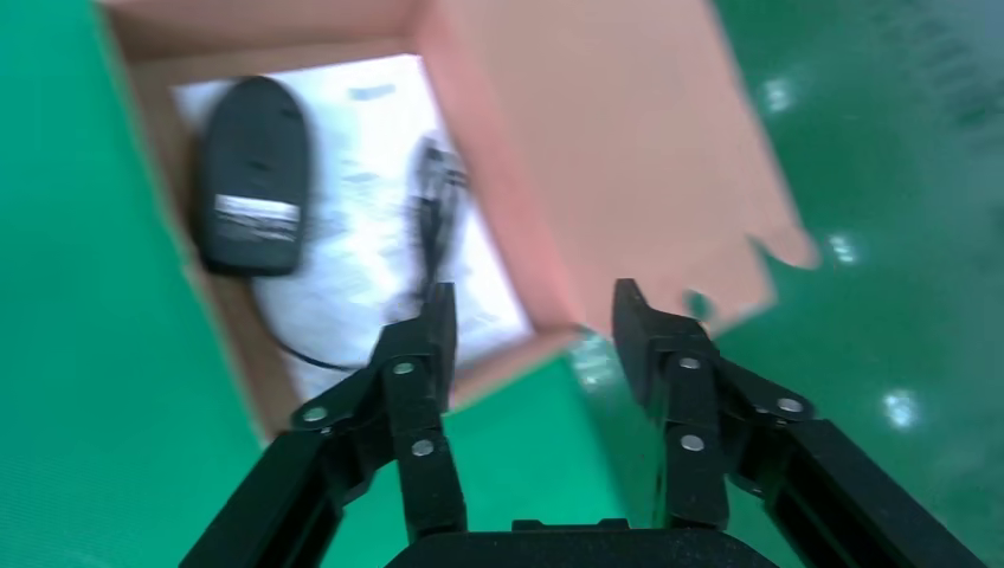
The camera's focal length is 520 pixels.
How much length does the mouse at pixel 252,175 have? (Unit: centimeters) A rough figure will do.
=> Approximately 12cm.
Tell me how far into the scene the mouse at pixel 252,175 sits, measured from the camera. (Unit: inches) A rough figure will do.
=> Approximately 11in.
